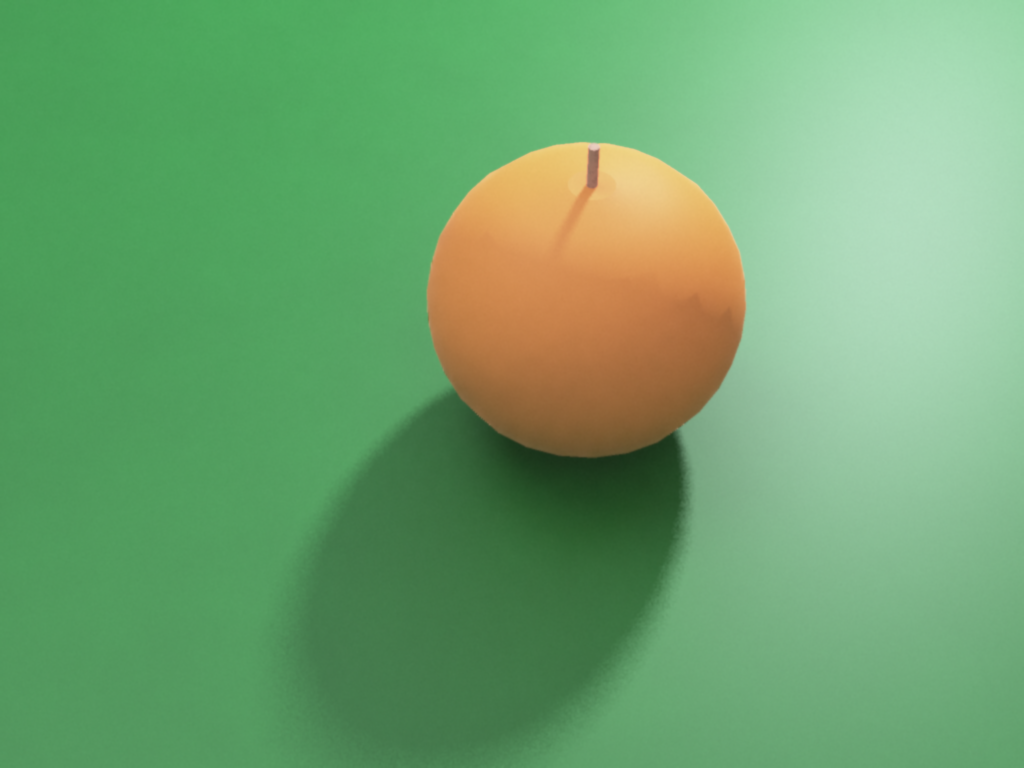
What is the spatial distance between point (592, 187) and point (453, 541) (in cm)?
8.5

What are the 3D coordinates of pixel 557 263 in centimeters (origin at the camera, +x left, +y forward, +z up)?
(-1.0, 34.2, 2.5)

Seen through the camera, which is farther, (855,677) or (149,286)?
(149,286)

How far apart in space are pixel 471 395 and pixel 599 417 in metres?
0.031

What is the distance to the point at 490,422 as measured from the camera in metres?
0.367

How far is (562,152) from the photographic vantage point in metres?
0.364

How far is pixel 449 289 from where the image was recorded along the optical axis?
357 mm

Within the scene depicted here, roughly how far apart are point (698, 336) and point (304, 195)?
0.494ft

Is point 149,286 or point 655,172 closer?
point 655,172

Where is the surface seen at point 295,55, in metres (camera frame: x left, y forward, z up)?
(0.067, 0.504, 0.101)

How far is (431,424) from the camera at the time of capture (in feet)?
1.294

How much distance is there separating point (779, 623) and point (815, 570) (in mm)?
17

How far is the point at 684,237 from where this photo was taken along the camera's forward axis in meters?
0.349

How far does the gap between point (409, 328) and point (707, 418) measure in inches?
3.15

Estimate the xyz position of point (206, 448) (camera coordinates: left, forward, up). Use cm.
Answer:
(7.2, 38.8, -1.5)

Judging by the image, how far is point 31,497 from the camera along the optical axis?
377 mm

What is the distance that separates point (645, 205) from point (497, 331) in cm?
4.2

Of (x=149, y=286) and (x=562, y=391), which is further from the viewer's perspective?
(x=149, y=286)

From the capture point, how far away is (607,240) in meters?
0.343

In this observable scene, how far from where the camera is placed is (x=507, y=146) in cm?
47.2

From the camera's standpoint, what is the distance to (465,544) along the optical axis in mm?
368
